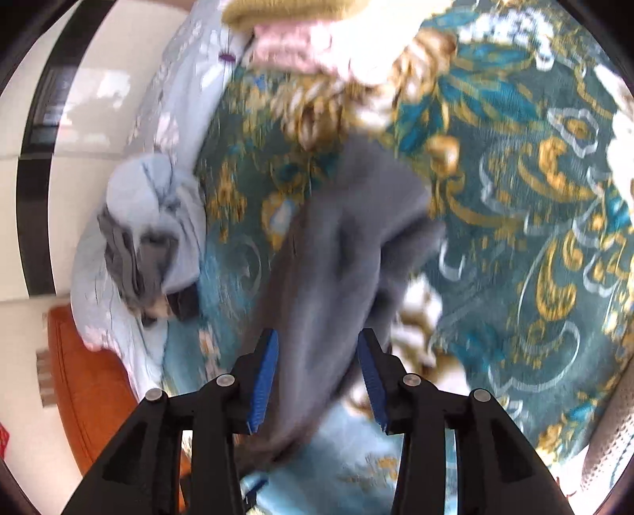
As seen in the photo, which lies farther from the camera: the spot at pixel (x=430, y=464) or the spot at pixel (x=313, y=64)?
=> The spot at pixel (x=313, y=64).
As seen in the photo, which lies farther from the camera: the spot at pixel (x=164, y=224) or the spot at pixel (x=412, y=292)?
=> The spot at pixel (x=164, y=224).
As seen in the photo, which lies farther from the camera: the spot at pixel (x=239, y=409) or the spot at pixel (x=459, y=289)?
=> The spot at pixel (x=459, y=289).
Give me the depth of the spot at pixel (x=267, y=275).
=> Roughly 318 mm.
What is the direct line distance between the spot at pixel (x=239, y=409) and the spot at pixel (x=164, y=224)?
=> Roughly 440 mm.
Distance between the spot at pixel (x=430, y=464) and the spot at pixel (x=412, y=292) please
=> Roughly 170 mm.
